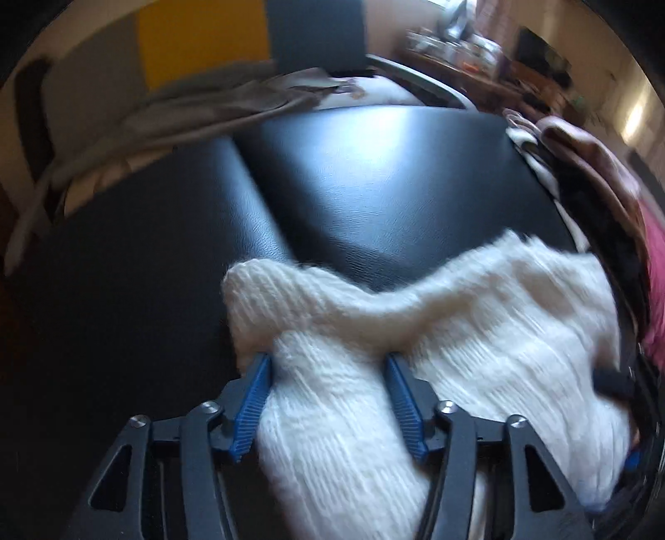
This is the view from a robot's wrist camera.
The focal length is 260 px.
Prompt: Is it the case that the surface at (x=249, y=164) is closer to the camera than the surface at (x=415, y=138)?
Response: Yes

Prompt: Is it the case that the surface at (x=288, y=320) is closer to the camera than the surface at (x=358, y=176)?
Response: Yes

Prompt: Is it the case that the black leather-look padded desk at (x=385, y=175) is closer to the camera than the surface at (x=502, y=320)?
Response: No

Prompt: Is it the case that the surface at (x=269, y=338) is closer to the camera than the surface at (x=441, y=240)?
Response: Yes

